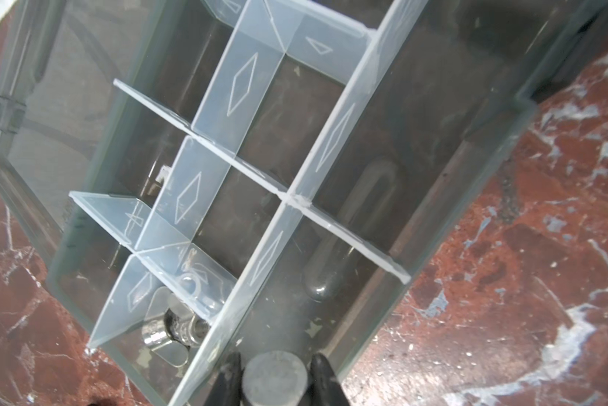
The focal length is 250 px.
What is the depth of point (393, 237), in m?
0.152
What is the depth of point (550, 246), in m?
0.132
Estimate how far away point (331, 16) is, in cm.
10.7
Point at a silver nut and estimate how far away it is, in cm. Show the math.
Position in the image: (276, 375)
Edge pixels: (243, 393), (307, 394)
Apparent span = sqrt((307 - 243)^2 + (394 - 393)^2) = 64 px
True span: about 1.8 cm
Distance from the camera = focal length * true span / apparent span = 250 * 1.8 / 64 = 7.0 cm
